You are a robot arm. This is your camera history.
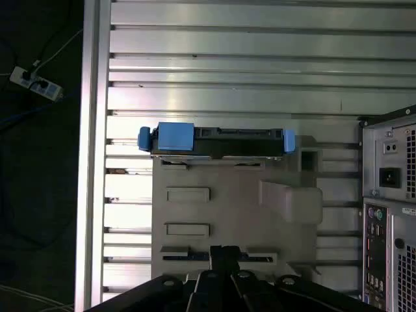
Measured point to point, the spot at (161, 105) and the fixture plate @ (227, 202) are 0.16 m apart.
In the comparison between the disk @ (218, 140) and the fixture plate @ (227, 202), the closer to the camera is the disk.
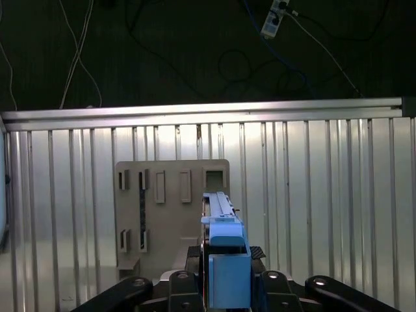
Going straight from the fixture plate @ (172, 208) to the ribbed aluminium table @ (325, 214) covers 0.28 m.
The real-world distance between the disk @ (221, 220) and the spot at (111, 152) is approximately 0.38 m.
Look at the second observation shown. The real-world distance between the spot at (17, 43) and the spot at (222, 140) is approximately 1.41 m.
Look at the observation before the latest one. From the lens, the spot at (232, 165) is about 0.34 m away.
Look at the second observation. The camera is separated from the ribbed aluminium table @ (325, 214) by 0.47 m.
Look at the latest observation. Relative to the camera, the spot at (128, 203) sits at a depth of 0.47 m.
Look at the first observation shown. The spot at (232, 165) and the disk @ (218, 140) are 0.15 m apart.
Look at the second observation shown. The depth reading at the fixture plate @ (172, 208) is 0.47 m.
